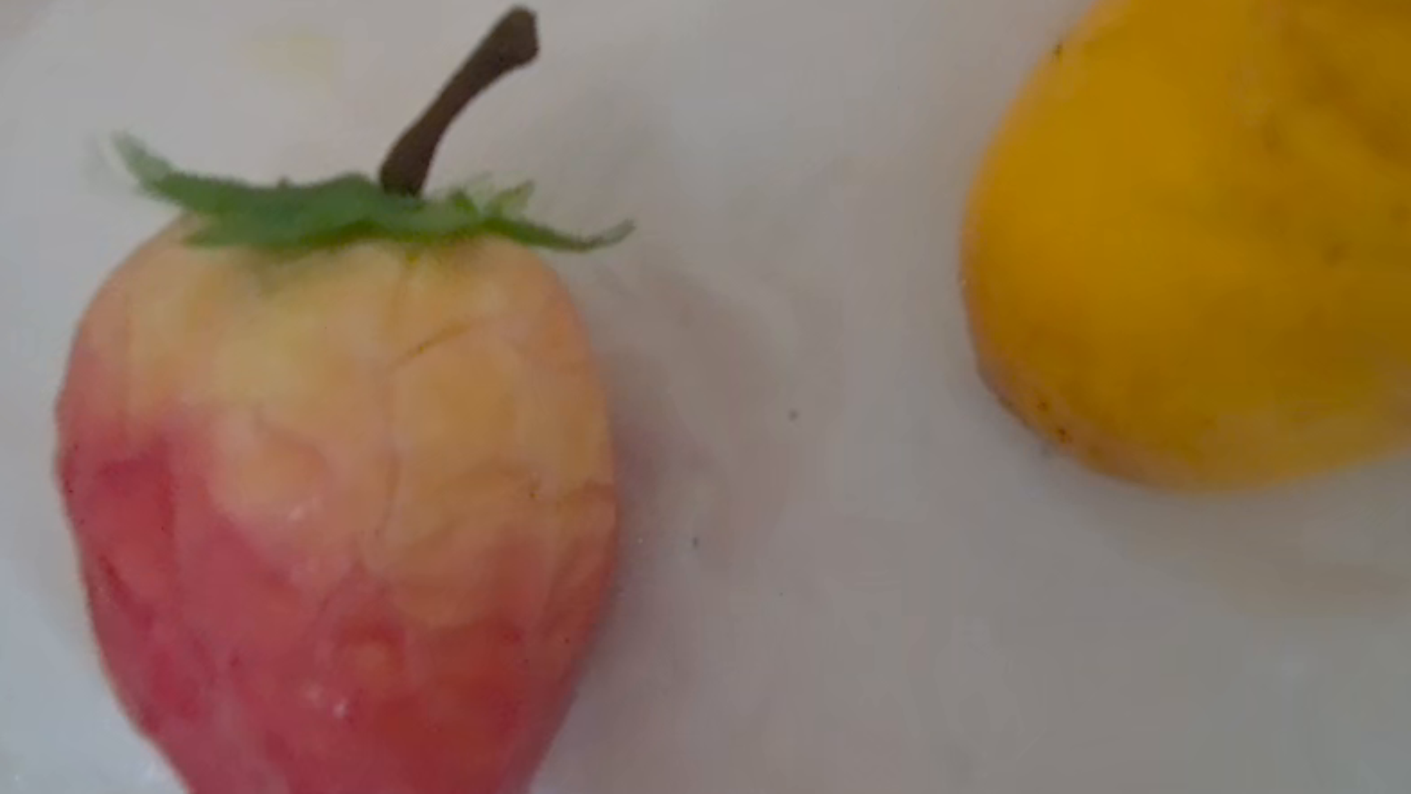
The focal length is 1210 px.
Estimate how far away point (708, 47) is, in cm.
13.9
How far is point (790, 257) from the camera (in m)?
0.131
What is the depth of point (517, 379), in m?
0.108
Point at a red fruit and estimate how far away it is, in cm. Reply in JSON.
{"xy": [331, 385], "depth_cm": 10.1}
